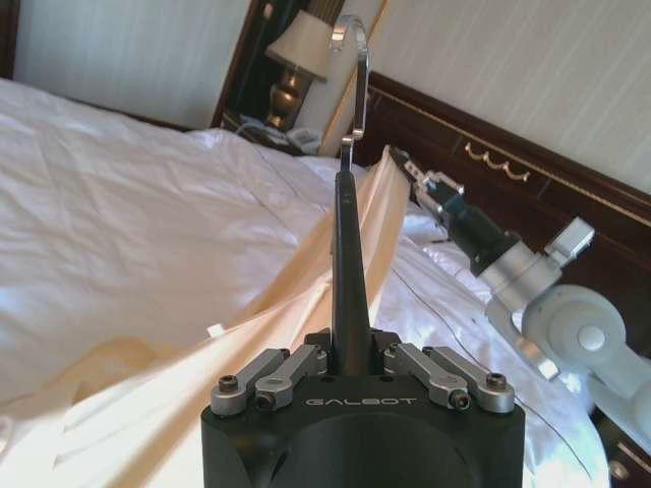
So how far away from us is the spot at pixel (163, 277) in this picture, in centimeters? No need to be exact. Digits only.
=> 83
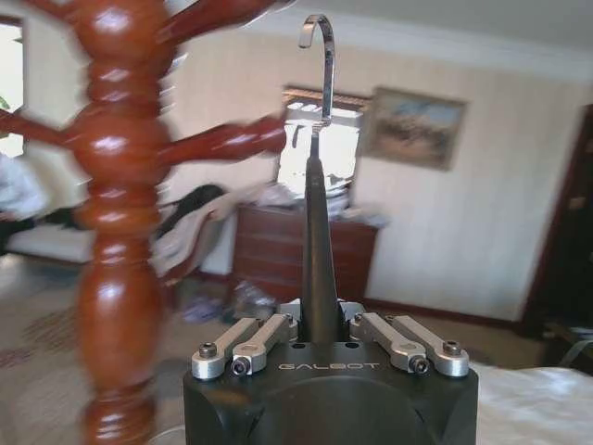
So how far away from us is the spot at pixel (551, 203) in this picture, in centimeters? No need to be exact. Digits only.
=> 330
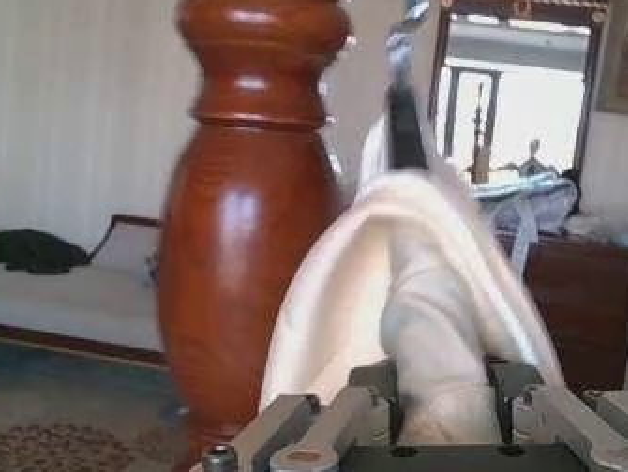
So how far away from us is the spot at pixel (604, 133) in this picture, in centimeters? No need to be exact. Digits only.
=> 316
